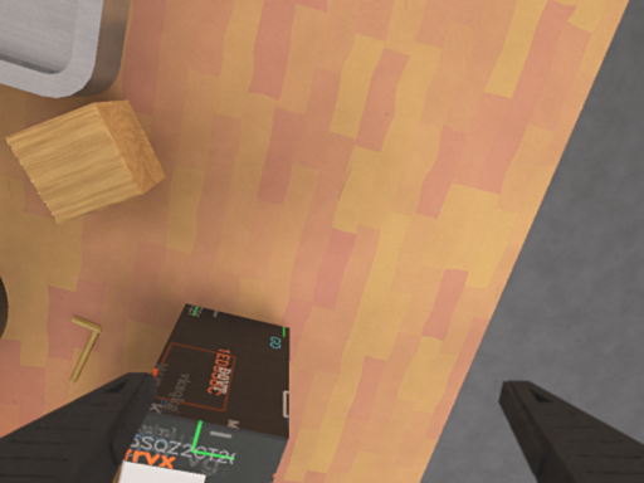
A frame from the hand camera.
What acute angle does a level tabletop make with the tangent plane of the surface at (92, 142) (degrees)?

0

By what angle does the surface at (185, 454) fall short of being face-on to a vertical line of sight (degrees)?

0

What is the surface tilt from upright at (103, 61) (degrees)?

0

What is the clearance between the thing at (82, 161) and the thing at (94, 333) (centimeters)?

5.5

